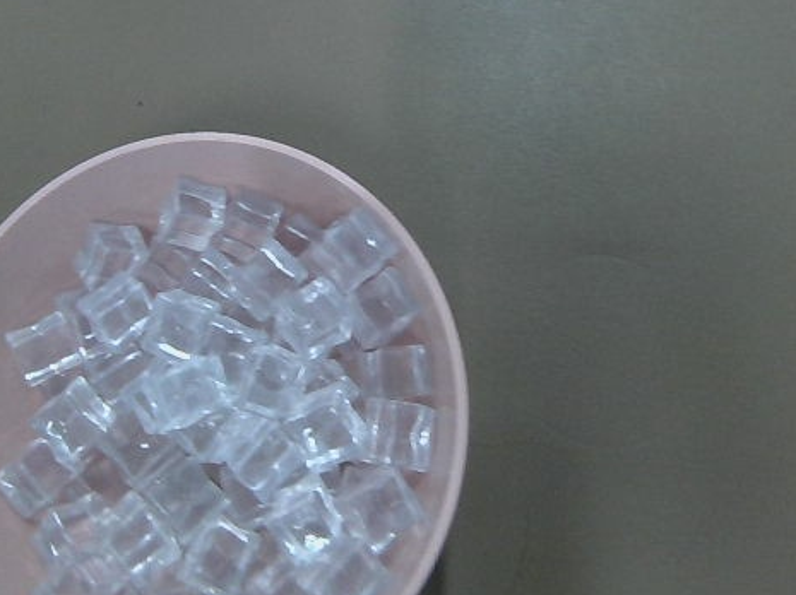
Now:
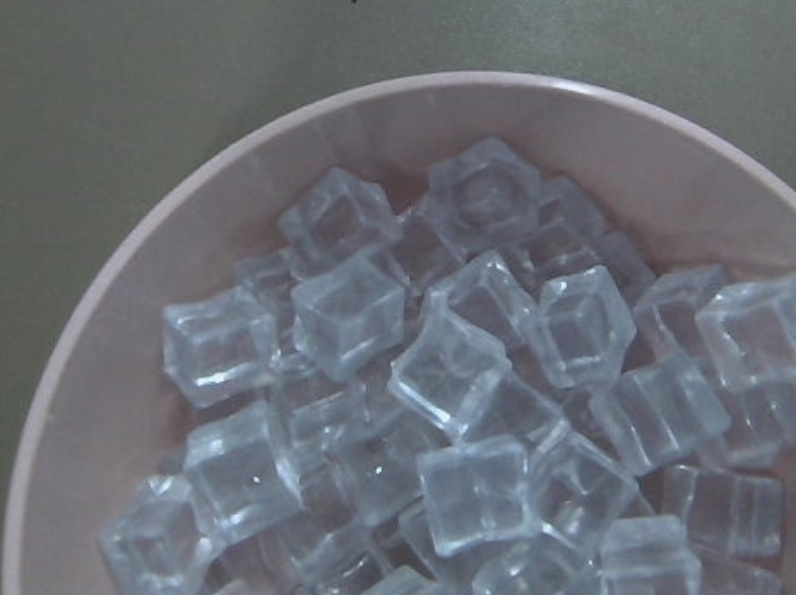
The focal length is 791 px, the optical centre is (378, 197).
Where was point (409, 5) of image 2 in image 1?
[180, 93]
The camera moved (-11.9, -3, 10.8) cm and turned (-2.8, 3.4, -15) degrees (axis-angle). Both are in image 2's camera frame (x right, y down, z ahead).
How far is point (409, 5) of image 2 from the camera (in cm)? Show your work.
Match in image 1: (180, 93)
Lens distortion: small
Without the rotation = (180, 93) rotated by (2.8, -3.4, 15) degrees = (168, -3)
Shift in x = 168 − 409 = -241 px
Pixels from centre = 168 − 378 = -210 px
Depth = (focal length × move right − pixels from centre × move ahead) / shift = (791 × (-11.9) − (-210) × 10.8) / (-241) = (-9412.9 − (-2268)) / (-241) = -7144.9 / (-241) = 29.6 cm
